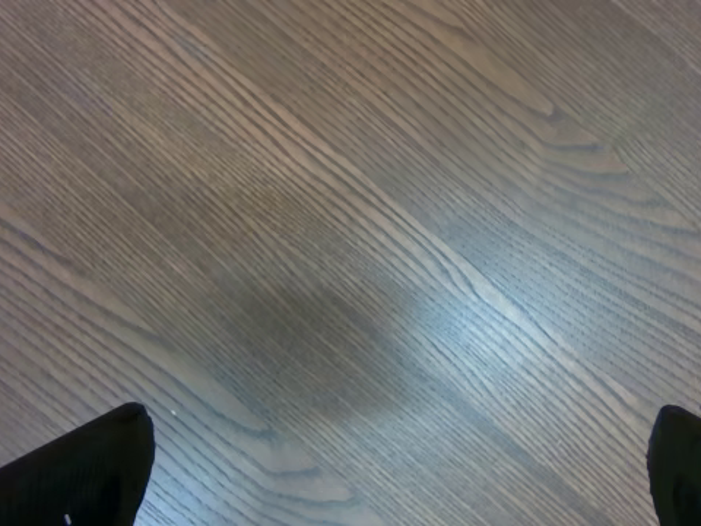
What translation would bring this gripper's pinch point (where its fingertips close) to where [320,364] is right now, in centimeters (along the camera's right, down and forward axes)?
(-2.7, 3.1, 21.3)

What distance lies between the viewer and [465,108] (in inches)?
12.60

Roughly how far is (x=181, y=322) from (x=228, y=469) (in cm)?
9.7

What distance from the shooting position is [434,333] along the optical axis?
30.9 cm

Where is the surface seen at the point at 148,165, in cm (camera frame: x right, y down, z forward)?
(-13.0, -6.3, 31.9)

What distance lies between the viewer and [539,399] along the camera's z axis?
30.4 centimetres

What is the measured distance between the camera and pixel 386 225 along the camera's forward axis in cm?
31.4

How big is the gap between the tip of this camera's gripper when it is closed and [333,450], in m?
0.227

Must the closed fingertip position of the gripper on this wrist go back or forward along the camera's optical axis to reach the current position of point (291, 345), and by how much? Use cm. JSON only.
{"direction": "forward", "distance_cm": 21.4}

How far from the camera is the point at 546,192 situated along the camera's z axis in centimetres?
31.5

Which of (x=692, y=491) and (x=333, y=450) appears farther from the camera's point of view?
(x=333, y=450)

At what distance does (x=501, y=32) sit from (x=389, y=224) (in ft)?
0.520

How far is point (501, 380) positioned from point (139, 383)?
0.759 ft

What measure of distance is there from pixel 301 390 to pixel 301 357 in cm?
2.1

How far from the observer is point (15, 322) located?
0.313 m

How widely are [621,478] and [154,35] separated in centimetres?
42.9

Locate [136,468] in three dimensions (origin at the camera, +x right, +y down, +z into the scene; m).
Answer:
(-0.038, 0.036, 0.087)

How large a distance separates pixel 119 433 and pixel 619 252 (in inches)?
12.67

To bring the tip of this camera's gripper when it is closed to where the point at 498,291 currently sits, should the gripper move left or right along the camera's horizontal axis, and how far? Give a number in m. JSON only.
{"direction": "right", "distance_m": 0.091}

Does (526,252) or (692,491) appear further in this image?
(526,252)

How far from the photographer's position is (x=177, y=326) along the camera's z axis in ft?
1.021

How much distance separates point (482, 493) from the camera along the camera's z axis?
0.300 metres

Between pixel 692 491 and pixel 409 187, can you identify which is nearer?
pixel 692 491

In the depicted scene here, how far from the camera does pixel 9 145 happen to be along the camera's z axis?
321 mm

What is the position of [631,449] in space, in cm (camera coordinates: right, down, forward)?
(18.9, 12.5, 30.0)
